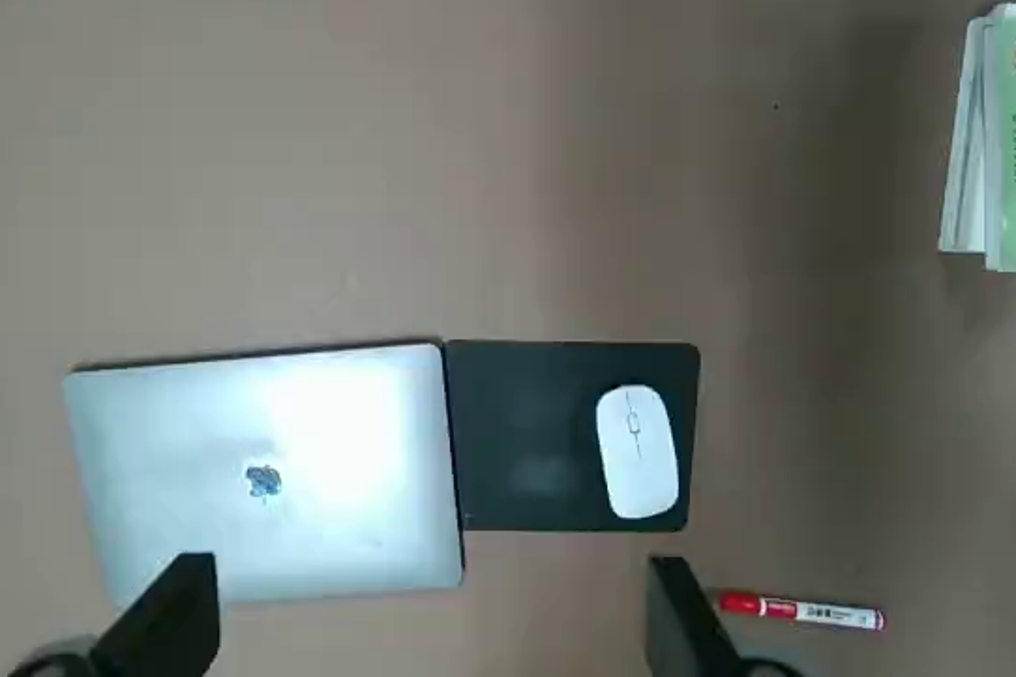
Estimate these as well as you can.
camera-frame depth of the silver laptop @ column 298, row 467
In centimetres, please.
59.1 centimetres.

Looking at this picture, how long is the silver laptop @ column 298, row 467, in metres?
0.304 metres.

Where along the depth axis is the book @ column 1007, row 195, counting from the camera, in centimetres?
51.7 centimetres.

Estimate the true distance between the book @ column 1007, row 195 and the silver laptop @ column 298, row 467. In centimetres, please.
57.0 centimetres.

